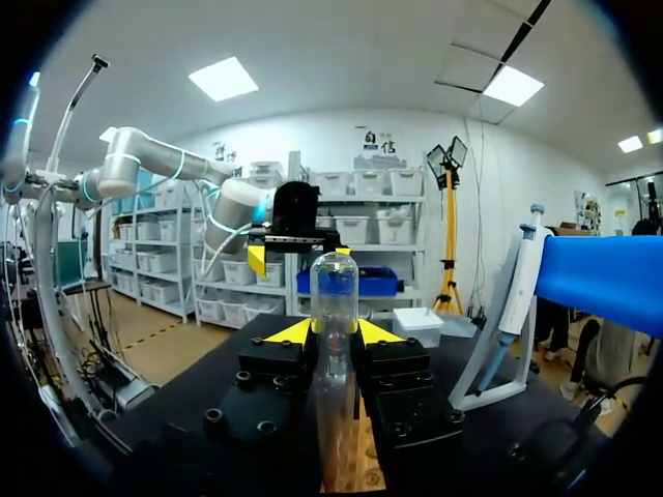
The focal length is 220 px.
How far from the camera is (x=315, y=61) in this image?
1519 millimetres

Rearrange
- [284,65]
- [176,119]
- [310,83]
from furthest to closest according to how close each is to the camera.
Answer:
[176,119] → [310,83] → [284,65]

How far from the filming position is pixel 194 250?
6.680 ft

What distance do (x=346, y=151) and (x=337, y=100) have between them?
661mm

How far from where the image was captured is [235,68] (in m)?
1.43

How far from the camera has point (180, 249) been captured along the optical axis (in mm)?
2169

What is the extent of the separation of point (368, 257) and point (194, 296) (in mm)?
2002

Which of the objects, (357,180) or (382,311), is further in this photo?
(382,311)

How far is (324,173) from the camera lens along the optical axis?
193.0 centimetres

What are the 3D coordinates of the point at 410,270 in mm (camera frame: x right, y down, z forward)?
(814, 312, 2279)

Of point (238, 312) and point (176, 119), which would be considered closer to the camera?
point (238, 312)

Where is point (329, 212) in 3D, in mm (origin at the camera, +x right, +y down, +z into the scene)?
(-63, -304, 2251)

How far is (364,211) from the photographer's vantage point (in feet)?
7.31

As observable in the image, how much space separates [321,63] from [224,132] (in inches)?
68.56

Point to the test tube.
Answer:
(334, 285)

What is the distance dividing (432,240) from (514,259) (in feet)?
7.16

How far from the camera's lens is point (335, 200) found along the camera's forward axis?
6.052ft

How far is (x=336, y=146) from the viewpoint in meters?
2.37
